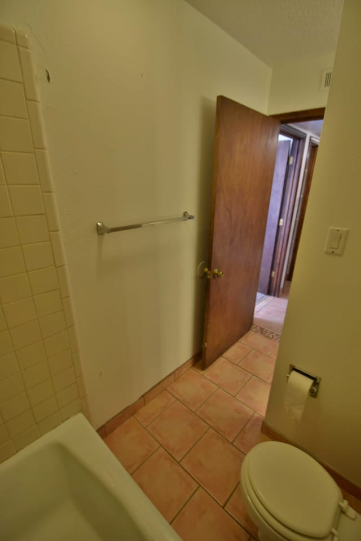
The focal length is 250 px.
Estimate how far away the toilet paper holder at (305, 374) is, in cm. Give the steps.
Edges: (287, 373), (319, 388)
Actual size ≈ 17.2 cm
Size in pixels = sqrt((319 - 287)^2 + (388 - 373)^2) = 35 px
Distance = focal length * actual size / size in pixels = 250 * 17.2 / 35 = 122.9 cm
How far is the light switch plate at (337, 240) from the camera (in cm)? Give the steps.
Edges: (338, 227), (333, 255)
Actual size ≈ 11.3 cm
Size in pixels = sqrt((338 - 333)^2 + (255 - 227)^2) = 28 px
Distance = focal length * actual size / size in pixels = 250 * 11.3 / 28 = 100.9 cm
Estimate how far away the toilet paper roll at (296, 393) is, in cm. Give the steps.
Edges: (302, 374), (290, 417)
Actual size ≈ 21.6 cm
Size in pixels = sqrt((302 - 290)^2 + (417 - 374)^2) = 45 px
Distance = focal length * actual size / size in pixels = 250 * 21.6 / 45 = 120.0 cm
